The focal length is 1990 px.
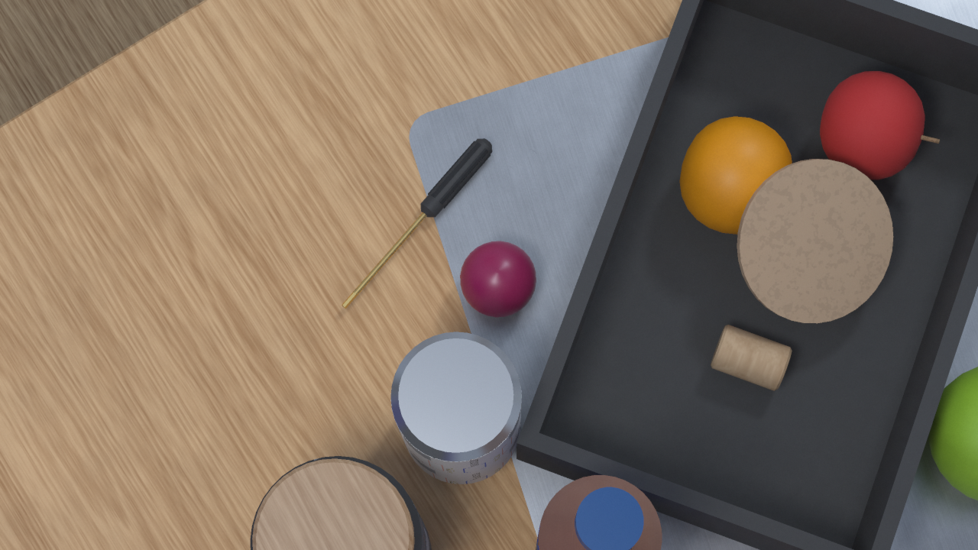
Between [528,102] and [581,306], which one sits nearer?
[581,306]

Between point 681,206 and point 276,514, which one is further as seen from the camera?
point 681,206

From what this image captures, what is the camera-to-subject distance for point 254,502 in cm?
111.0

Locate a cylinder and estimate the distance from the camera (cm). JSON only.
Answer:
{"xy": [751, 357], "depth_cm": 109.4}

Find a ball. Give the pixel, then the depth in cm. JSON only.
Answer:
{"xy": [498, 279], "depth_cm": 109.1}

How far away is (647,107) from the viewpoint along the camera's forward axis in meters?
1.076

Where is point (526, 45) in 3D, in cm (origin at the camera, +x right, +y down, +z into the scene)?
(2.2, -13.4, 116.3)

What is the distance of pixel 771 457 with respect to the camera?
3.637 ft

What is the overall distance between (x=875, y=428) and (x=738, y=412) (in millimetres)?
77

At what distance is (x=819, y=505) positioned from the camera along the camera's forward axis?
1103 millimetres

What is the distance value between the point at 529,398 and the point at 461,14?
231mm

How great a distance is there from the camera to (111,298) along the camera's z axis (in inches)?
44.67

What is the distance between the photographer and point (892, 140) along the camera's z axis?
1088mm

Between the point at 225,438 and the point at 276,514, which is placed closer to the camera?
the point at 276,514

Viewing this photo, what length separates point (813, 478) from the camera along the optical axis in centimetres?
110.6

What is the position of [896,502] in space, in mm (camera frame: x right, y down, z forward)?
(212, 118, 1031)

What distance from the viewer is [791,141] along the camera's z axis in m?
1.145

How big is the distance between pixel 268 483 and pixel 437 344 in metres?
0.168

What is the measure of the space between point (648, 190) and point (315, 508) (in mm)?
301
